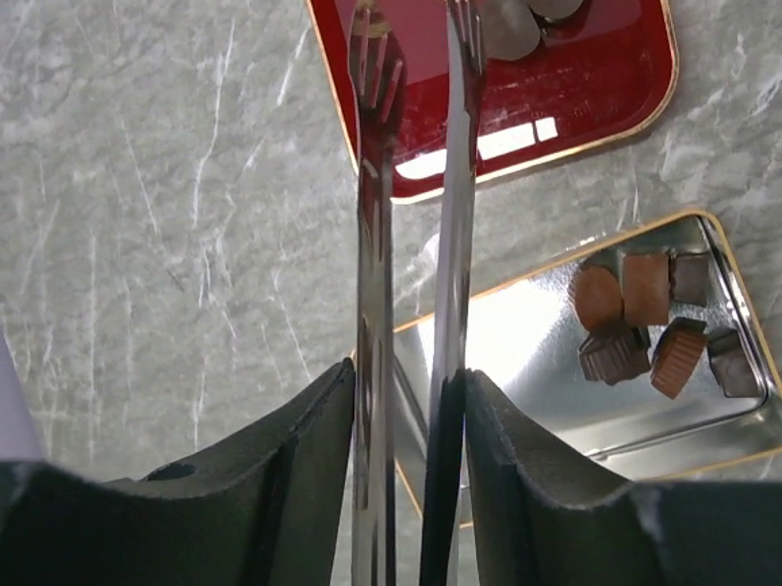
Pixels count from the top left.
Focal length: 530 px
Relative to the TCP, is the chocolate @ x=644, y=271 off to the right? yes
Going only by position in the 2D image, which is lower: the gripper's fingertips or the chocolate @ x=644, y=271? In the 2D image, the gripper's fingertips appear lower than the chocolate @ x=644, y=271.
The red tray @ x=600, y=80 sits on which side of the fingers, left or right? Going by the photo, right.
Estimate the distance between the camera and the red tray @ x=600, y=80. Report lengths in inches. Estimated at 10.3 inches.
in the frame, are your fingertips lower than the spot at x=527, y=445 No.
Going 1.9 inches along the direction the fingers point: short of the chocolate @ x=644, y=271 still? yes
